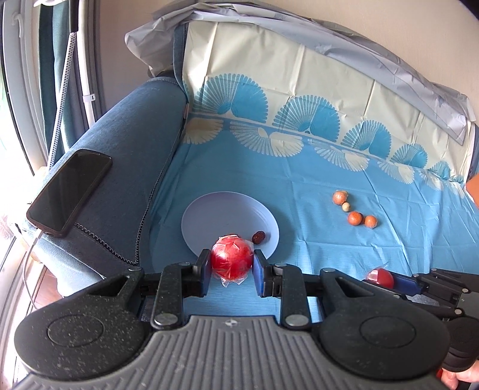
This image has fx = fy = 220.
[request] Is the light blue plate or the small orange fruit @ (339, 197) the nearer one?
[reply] The light blue plate.
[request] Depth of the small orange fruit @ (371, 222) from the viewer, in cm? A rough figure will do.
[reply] 52 cm.
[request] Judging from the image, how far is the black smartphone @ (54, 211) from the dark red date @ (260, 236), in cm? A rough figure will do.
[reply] 37 cm.
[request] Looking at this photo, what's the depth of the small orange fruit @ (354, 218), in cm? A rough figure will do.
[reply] 52 cm.
